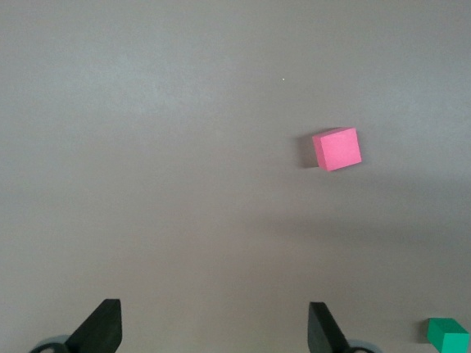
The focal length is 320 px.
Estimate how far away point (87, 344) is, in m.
0.116
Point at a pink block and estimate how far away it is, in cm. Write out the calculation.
Position in the image: (337, 147)
Edges: (333, 130), (342, 167)
Size in pixels = √((342 - 333)² + (167 - 130)²) = 38 px
Real size ≈ 6.3 cm
Depth = focal length × real size / size in pixels = 320 × 6.3 / 38 = 53.1 cm
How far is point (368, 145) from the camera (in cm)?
58.5
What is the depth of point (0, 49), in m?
0.557
